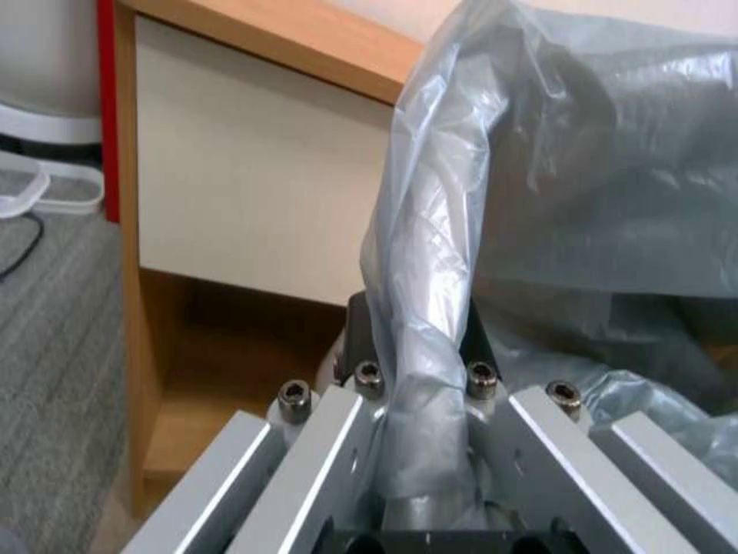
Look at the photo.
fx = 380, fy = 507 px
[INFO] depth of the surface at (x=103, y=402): 52.5 cm
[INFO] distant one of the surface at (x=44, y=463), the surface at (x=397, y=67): the surface at (x=44, y=463)
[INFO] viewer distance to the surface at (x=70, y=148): 84.4 cm
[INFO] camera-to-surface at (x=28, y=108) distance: 77.1 cm
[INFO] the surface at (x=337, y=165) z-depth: 29.4 cm
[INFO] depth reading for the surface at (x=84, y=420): 50.1 cm
